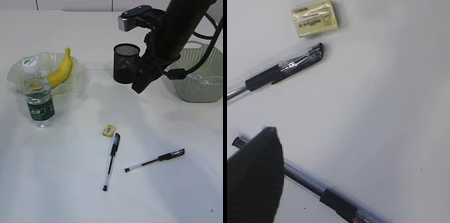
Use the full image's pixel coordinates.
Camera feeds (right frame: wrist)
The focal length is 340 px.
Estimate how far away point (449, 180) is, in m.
0.27
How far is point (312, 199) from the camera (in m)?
0.28
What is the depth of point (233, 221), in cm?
7.9
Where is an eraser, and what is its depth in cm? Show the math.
Location: (316, 19)
Endpoints: (295, 24), (336, 13)
Apparent span = sqrt((336 - 295)^2 + (24 - 13)^2) = 42 px
Real span ≈ 3.3 cm
Depth = focal length * real span / apparent span = 340 * 3.3 / 42 = 26.7 cm
